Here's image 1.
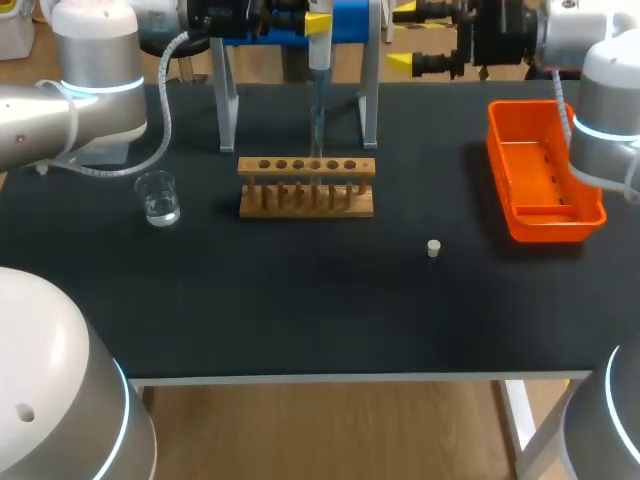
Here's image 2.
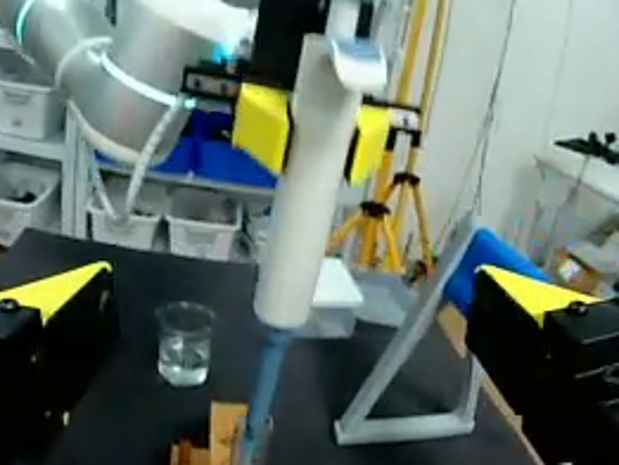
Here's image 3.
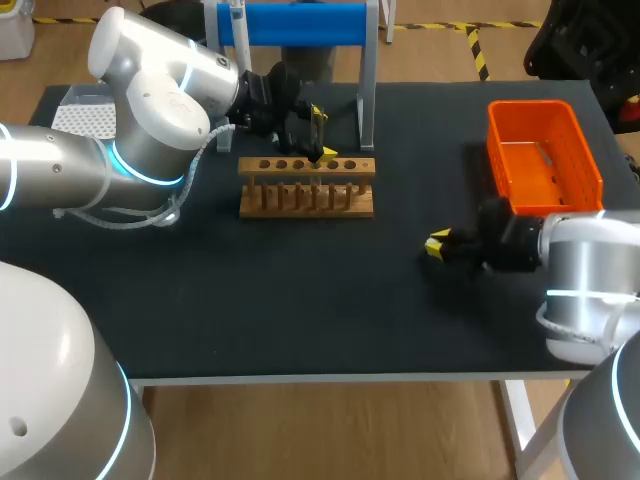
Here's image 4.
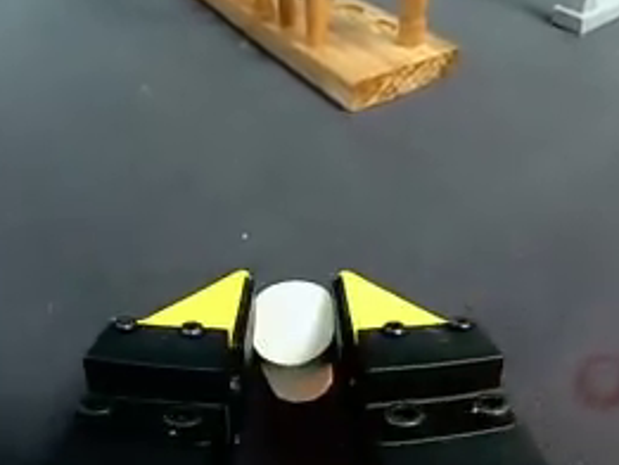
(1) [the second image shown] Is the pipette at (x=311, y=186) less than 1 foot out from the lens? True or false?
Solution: True
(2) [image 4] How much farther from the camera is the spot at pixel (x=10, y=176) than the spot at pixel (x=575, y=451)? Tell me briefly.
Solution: Roughly 0.3 feet farther from the camera.
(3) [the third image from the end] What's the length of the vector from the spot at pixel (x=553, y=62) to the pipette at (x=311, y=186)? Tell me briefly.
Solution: Roughly 9.5 feet.
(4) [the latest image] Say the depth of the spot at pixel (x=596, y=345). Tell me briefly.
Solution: 0.4 feet from the camera.
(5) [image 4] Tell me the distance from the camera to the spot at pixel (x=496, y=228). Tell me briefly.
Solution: 0.5 feet from the camera.
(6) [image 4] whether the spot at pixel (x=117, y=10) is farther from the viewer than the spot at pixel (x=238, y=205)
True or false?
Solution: True
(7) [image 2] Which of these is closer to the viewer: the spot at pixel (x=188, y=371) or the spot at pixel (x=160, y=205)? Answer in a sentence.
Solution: The spot at pixel (x=188, y=371) is closest.
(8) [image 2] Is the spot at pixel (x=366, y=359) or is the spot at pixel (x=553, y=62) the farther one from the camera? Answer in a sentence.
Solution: The spot at pixel (x=553, y=62) is deeper.
